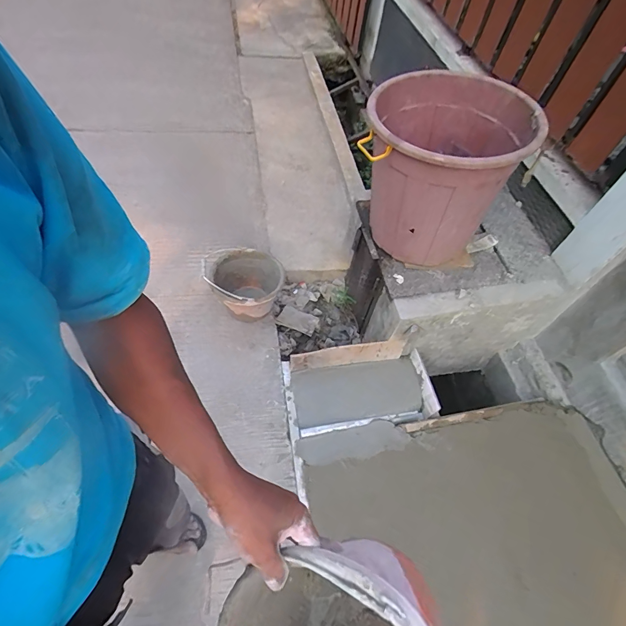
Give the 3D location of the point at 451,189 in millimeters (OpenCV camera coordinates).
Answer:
(361, -321, 965)

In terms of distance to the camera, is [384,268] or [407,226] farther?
[384,268]

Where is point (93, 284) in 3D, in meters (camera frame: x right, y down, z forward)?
(-0.172, -0.023, 0.292)

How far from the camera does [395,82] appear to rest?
1.171 metres

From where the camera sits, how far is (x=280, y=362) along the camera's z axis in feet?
4.447

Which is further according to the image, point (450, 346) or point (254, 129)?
point (254, 129)

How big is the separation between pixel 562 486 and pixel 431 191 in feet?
3.129

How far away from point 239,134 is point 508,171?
158.6cm

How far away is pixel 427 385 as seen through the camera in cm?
129.6

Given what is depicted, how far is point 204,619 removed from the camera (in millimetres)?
919

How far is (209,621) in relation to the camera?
35.93 inches

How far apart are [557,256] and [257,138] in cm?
164.9

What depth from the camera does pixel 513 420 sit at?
126.4cm

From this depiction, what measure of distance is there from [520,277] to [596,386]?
43.3 cm

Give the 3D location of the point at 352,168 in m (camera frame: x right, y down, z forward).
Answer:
(0.204, -0.754, 1.934)

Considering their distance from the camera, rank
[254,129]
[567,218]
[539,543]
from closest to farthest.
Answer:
[539,543] → [567,218] → [254,129]

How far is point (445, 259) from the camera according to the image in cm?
122.3

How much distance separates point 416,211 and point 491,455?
80.6 centimetres

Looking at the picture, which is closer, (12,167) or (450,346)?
(12,167)

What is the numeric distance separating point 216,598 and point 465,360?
1171 mm

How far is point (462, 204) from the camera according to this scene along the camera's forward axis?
1.033 meters

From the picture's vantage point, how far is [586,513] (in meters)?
1.053

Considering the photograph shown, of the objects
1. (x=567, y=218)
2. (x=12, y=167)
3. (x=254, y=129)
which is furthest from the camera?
(x=254, y=129)
